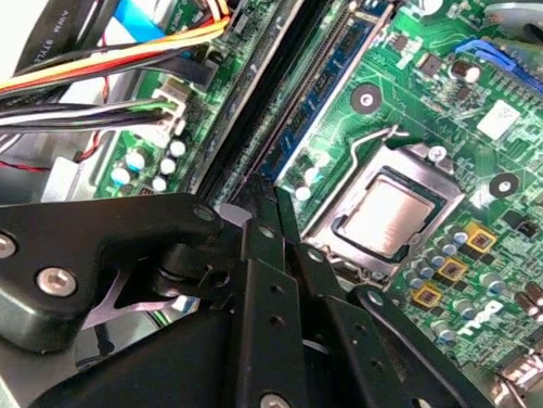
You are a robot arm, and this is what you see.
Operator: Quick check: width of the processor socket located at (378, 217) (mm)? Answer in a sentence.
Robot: For the processor socket located at (378, 217), the width is 56 mm.
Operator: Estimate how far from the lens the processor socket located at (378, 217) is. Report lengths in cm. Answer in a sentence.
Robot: In this image, the depth of the processor socket located at (378, 217) is roughly 18.9 cm.
